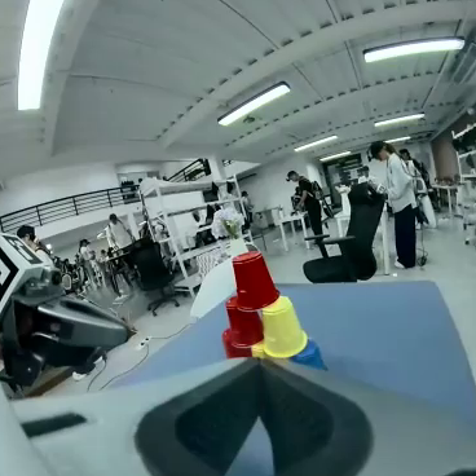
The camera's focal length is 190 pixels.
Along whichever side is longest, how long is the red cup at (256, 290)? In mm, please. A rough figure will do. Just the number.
87
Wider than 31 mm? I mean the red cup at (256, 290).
yep
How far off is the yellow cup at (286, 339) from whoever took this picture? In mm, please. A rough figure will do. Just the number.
279
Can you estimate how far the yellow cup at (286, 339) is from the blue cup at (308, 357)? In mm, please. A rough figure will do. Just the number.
44
